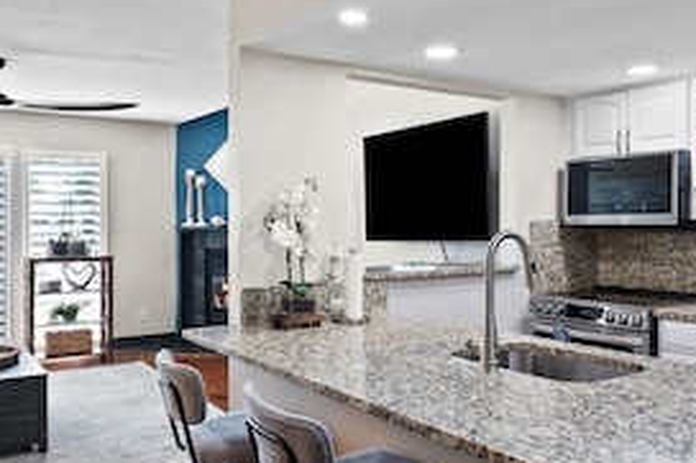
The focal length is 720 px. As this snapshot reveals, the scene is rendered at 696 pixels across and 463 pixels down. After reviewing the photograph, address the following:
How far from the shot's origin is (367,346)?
2.51 metres

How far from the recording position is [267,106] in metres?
3.22

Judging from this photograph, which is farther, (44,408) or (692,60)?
(44,408)

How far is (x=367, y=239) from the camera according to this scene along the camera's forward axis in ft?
12.7

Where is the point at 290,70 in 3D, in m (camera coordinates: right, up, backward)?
(-0.25, 0.73, -3.27)

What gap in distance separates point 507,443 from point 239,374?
6.41ft

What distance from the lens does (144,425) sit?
4.80 metres

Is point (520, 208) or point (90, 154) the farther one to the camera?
point (90, 154)

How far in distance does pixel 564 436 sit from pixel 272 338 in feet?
5.03

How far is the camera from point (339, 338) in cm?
271

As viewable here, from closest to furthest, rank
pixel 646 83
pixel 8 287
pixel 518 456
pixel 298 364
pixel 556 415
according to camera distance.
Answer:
1. pixel 518 456
2. pixel 556 415
3. pixel 298 364
4. pixel 646 83
5. pixel 8 287

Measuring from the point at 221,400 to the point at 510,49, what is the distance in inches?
142

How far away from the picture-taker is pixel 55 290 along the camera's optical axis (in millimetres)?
7451

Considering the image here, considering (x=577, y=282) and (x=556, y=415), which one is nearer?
(x=556, y=415)

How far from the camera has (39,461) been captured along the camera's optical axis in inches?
163

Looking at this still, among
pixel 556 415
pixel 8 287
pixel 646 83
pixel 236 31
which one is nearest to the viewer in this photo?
pixel 556 415

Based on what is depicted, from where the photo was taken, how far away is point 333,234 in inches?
131

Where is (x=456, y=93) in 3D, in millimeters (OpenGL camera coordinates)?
(629, 783, -4028)

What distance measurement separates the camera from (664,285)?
4134mm

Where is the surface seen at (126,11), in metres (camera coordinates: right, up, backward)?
(-1.12, 1.13, -3.79)

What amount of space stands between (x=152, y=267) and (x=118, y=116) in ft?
5.41

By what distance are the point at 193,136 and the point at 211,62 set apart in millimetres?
2963

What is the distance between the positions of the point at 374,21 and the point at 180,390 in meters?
1.50
